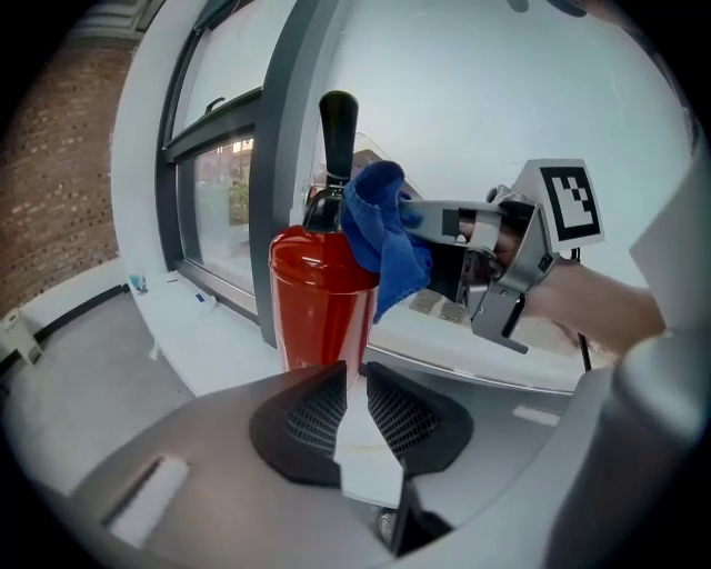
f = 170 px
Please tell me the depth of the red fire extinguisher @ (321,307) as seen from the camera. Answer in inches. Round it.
5
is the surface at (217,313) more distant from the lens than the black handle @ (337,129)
Yes
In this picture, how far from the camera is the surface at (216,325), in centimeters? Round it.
50
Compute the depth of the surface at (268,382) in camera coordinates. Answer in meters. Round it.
0.07
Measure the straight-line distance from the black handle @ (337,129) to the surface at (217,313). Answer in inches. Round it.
29
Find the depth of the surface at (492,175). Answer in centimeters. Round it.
24
